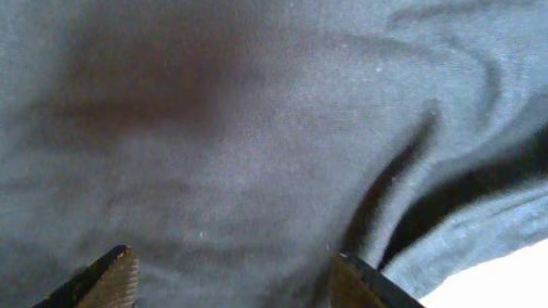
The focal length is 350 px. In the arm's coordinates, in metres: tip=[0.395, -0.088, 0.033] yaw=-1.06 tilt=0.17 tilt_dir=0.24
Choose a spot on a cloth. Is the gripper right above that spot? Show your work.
Cloth: at (247, 107)
Where the gripper would land: (230, 198)
Error right in the picture ≈ 0.006 m
Error up in the picture ≈ 0.036 m
Picture right, in the arm's axes = (cos(yaw), sin(yaw)) = (cos(-1.06), sin(-1.06)) = (0.489, -0.872)
Picture up, in the arm's axes = (-sin(yaw), cos(yaw)) = (0.872, 0.489)
Move = error right × picture right + error up × picture up = 0.006 × (0.489, -0.872) + 0.036 × (0.872, 0.489) = (0.034, 0.012) m
New position = tip + move = (0.395, -0.088) + (0.034, 0.012) = (0.429, -0.076) m
Length of the move = √(0.034² + 0.012²) = 0.036 m
Lined up (within 0.02 m)? 0.036 ≥ 0.02, so no
